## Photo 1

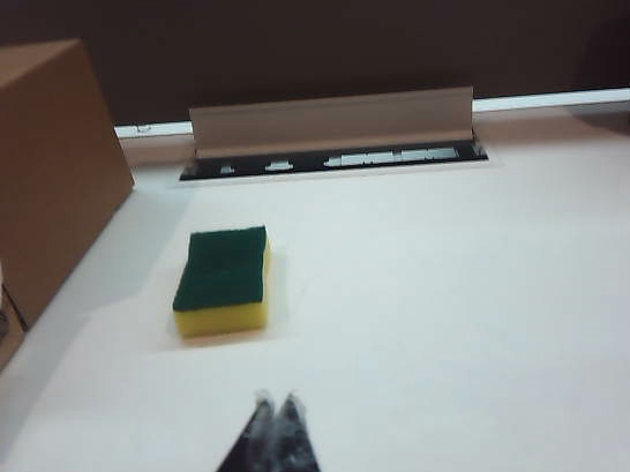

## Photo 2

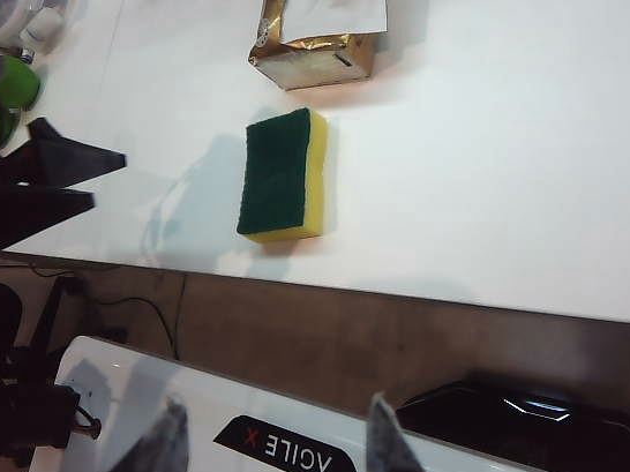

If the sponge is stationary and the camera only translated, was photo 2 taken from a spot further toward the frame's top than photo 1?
No.
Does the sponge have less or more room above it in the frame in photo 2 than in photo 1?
Less.
